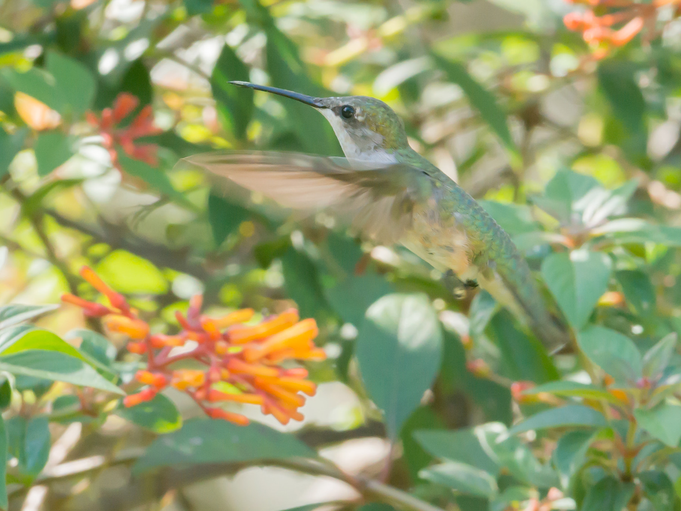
I need the length of the hummingbird. Roughly is fine. 4 inches
Please, the length of the orange flower cluster at pixel (220, 356)? Roughly is fine. 2 inches
What is the depth value of the green leaf at pixel (220, 444)? Roughly is fine. 9 inches
Depth estimate for the hummingbird, please. Roughly is fine. 9 inches
